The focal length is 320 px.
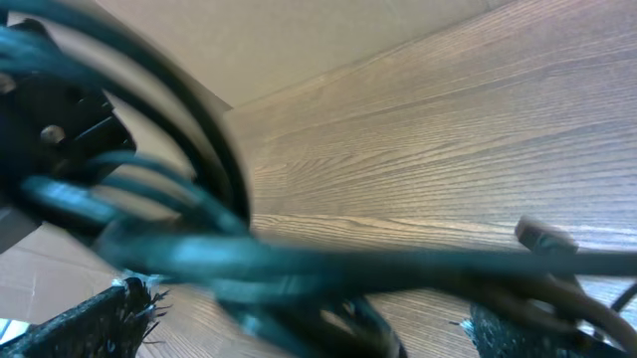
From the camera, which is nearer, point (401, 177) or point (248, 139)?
point (401, 177)

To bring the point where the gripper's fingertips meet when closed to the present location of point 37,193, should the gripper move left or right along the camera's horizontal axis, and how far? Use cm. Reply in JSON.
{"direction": "left", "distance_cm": 10.0}

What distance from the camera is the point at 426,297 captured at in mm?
386

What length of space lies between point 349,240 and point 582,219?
11.32 inches

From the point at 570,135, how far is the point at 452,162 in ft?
0.44

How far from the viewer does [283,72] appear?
0.84 metres

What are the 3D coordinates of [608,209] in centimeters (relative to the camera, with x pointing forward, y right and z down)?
(31.2, 28.5, 3.1)

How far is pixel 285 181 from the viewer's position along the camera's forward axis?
693 millimetres

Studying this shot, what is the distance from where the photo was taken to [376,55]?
2.263 feet

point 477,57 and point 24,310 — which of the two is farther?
point 24,310

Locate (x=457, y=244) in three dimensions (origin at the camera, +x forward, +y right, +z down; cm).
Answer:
(39.2, 17.3, 8.1)

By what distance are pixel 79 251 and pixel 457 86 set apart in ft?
3.12

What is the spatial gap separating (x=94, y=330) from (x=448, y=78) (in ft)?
1.84

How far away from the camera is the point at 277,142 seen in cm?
79.4

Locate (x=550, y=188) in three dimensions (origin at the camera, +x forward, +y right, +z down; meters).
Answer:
(0.353, 0.259, 0.012)

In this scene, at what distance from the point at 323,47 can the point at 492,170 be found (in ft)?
1.54

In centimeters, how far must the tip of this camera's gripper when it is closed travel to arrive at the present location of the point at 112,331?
5.2

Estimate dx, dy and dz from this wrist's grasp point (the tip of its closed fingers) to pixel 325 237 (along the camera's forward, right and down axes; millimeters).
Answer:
(446, 17, 65)

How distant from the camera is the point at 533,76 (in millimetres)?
428

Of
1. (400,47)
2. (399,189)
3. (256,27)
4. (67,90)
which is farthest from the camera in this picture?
(256,27)

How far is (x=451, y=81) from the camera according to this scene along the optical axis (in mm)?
519

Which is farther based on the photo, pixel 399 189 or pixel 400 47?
pixel 400 47

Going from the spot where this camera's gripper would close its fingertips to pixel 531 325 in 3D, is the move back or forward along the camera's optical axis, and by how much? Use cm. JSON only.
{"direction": "back", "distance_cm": 2.4}

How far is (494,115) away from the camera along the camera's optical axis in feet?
1.44

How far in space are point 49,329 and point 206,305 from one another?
0.68 meters

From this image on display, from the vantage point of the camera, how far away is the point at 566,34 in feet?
1.39

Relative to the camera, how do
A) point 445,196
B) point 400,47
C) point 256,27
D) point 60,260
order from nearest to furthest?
point 445,196, point 400,47, point 256,27, point 60,260
